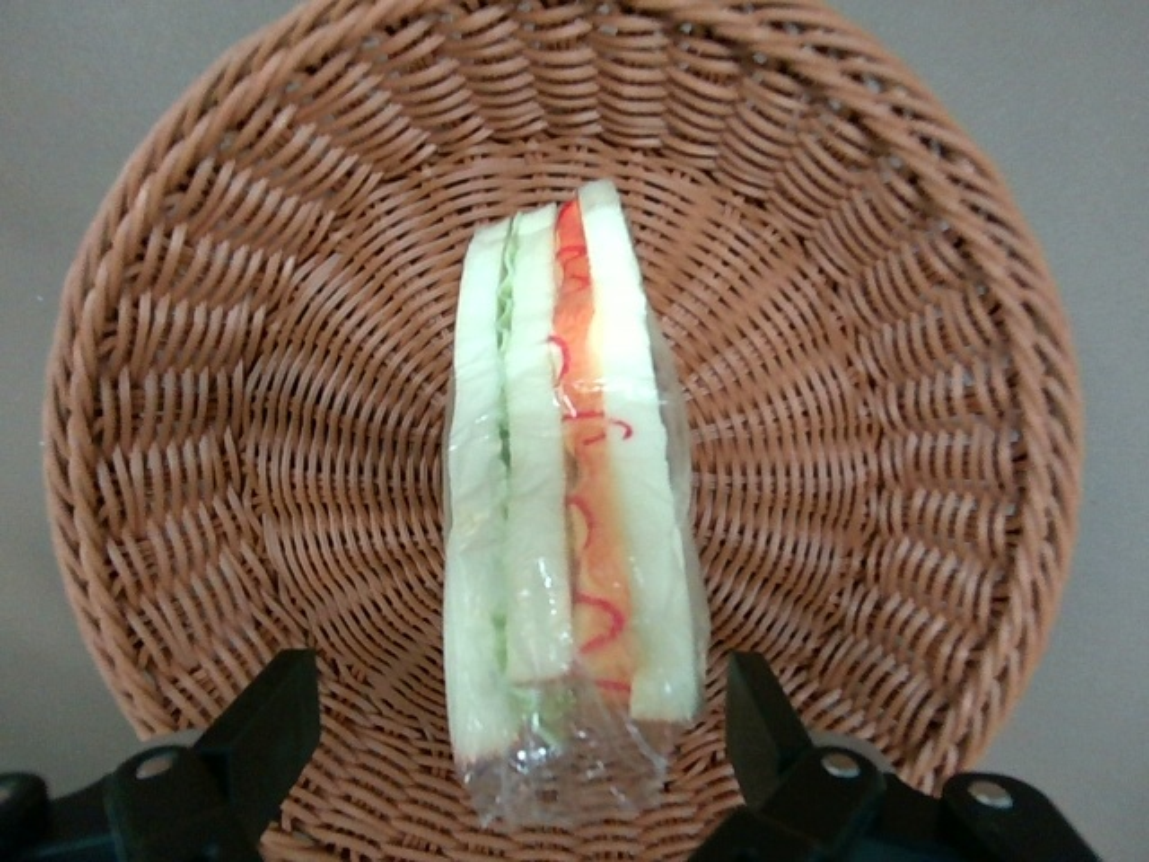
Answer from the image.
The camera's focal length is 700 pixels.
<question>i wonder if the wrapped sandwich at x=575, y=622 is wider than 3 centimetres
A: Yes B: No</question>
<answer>A: Yes</answer>
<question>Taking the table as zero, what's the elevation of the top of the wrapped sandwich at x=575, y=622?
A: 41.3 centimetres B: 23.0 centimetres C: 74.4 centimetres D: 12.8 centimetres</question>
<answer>D: 12.8 centimetres</answer>
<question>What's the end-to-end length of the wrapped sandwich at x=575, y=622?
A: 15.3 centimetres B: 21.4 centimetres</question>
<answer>A: 15.3 centimetres</answer>
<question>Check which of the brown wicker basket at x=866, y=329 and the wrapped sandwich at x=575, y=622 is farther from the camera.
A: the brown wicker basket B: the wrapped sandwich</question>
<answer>A: the brown wicker basket</answer>
